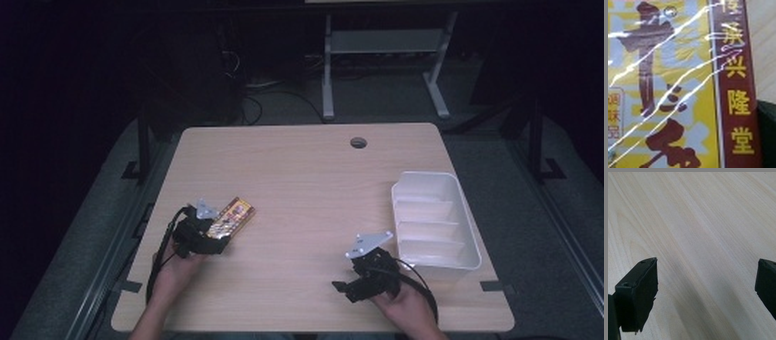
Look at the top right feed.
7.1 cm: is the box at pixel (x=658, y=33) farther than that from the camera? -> yes
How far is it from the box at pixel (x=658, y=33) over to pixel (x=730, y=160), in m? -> 0.038 m
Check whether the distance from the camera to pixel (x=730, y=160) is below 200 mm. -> yes
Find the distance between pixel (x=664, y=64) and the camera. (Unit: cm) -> 9.1 cm
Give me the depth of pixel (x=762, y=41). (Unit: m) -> 0.135 m
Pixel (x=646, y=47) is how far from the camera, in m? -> 0.091 m
